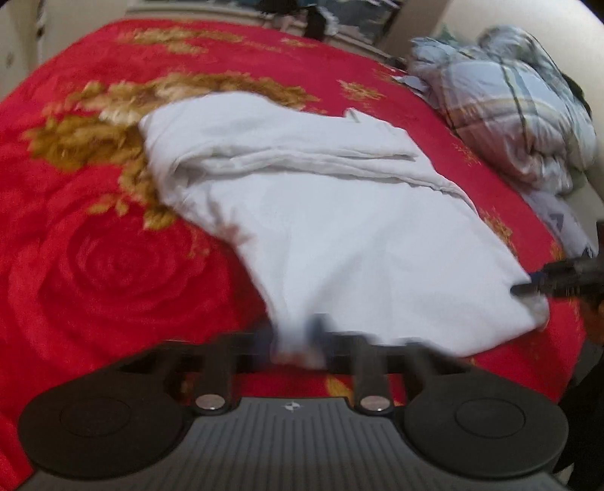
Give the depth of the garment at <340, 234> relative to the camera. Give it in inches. 8.6 in
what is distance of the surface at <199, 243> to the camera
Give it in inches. 8.0 in
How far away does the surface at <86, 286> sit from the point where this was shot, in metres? 0.150 m
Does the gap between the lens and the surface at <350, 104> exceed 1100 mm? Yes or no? no
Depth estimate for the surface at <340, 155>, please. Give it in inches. 11.7 in
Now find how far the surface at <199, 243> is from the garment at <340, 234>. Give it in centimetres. 10.8 cm
